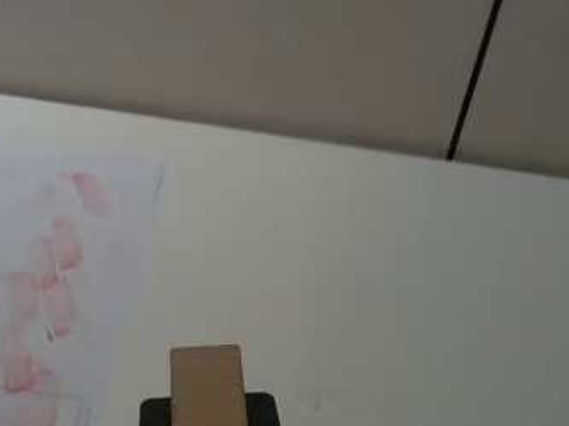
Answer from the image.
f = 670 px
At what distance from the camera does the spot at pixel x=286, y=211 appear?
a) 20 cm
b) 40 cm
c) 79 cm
b
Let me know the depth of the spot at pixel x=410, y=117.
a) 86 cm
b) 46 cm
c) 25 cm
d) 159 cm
b
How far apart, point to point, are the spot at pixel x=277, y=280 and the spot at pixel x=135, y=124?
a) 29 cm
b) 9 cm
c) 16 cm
c
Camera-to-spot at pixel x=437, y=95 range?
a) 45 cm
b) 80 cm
a
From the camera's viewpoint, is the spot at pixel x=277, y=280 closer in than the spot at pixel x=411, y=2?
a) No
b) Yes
b
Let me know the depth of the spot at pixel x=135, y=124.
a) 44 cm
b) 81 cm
a
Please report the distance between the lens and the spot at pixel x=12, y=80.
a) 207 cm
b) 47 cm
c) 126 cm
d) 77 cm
b
